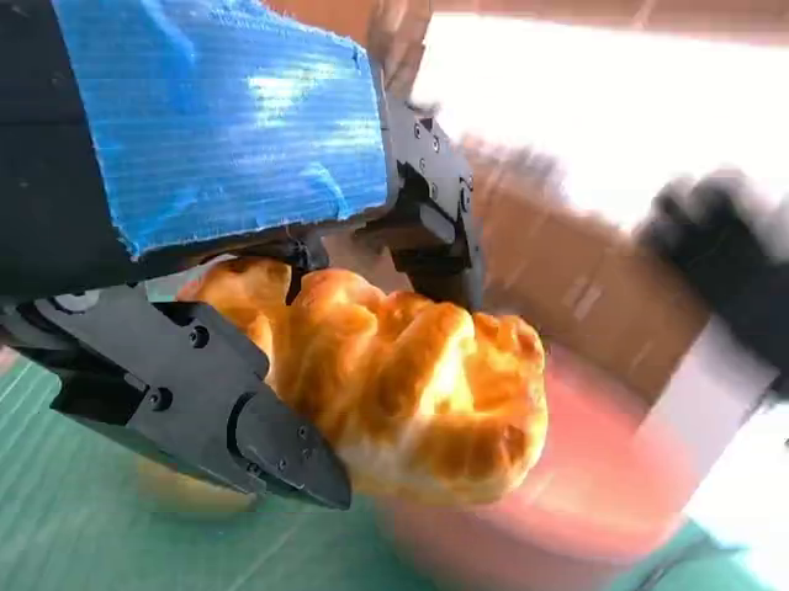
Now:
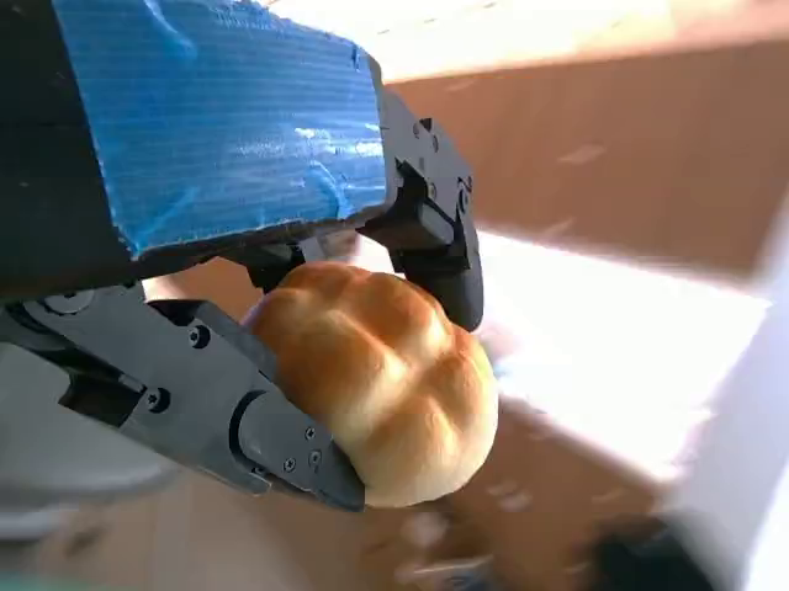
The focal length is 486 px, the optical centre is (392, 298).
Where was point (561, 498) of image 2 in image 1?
[643, 279]
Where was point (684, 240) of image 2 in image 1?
out of view
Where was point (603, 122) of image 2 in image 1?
out of view
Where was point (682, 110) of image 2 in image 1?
out of view
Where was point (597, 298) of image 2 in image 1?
[700, 70]
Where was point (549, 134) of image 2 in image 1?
out of view
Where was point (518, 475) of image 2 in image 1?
[600, 262]
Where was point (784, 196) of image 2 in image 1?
out of view
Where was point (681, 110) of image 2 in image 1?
out of view
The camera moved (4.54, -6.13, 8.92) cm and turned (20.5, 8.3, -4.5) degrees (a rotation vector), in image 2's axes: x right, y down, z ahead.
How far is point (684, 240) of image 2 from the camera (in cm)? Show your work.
In image 1: out of view, so can't triangulate
Depth ~ 156.8 cm
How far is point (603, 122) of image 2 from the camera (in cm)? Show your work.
In image 1: out of view, so can't triangulate
Depth ~ 186.9 cm
